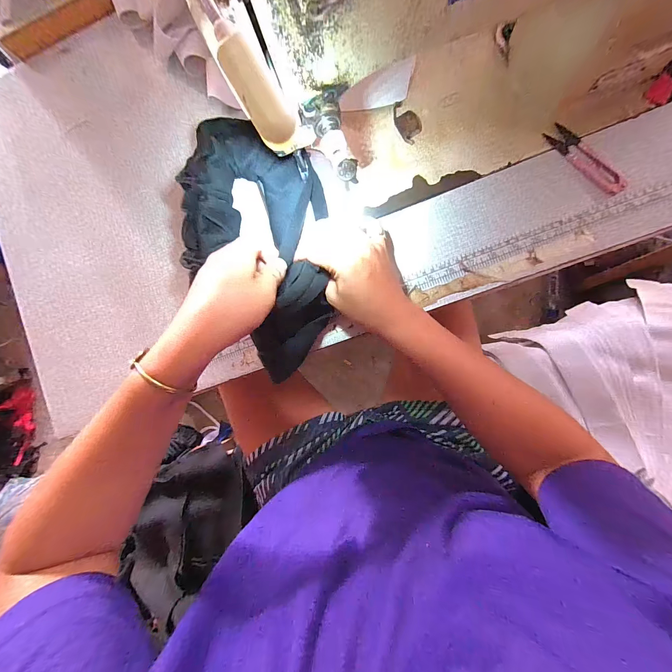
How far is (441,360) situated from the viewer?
30.8cm

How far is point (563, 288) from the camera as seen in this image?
102.9 centimetres

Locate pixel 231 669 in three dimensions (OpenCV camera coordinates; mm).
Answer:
(-63, 202, 181)

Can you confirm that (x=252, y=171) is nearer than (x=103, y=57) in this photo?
Yes

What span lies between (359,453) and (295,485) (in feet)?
0.312

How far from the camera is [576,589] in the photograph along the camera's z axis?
0.182m

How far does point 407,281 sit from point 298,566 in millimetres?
308

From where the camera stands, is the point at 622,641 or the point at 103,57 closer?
the point at 622,641

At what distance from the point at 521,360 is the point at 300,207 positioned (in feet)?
1.569

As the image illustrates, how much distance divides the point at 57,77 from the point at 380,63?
0.501 meters

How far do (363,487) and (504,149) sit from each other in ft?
1.407

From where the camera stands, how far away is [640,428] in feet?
1.585

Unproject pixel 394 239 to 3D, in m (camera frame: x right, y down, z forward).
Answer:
(0.071, -0.117, 0.362)

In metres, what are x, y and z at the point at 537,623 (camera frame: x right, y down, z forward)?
(0.115, 0.164, 0.170)

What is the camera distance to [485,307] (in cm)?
109.3

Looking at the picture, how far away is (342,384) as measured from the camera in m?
1.103

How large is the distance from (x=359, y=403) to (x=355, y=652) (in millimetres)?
936

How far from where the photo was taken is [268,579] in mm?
255

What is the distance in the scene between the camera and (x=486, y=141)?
0.353 metres

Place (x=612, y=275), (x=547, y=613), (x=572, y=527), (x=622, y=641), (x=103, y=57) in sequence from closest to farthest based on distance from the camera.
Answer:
(x=622, y=641), (x=547, y=613), (x=572, y=527), (x=103, y=57), (x=612, y=275)

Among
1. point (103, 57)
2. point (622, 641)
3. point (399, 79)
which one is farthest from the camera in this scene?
point (103, 57)

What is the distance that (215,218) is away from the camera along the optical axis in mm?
339

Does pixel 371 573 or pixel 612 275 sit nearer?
pixel 371 573
